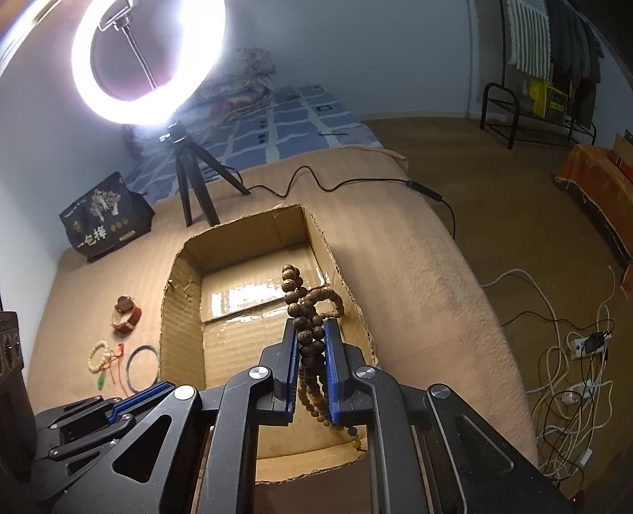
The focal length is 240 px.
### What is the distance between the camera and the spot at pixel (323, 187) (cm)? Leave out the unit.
39.8

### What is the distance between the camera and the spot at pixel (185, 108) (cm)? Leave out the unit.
79.5

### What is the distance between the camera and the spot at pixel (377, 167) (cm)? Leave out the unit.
41.9

